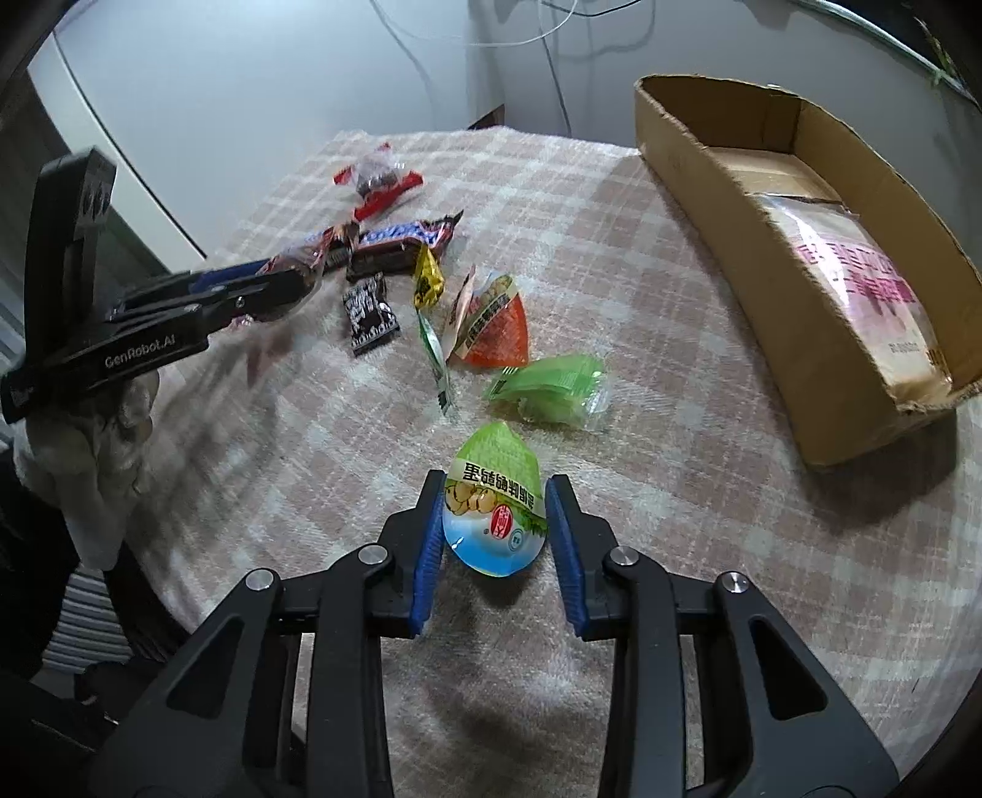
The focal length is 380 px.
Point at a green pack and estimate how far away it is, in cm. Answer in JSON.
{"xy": [547, 384], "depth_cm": 13.4}
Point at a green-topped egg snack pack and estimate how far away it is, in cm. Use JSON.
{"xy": [498, 510], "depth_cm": 10.5}
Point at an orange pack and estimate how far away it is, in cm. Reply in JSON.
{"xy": [494, 326], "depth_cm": 15.5}
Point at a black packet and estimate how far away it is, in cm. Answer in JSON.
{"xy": [369, 313], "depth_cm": 18.8}
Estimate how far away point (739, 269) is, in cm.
13.9
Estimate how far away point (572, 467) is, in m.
0.14
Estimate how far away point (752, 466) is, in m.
0.12
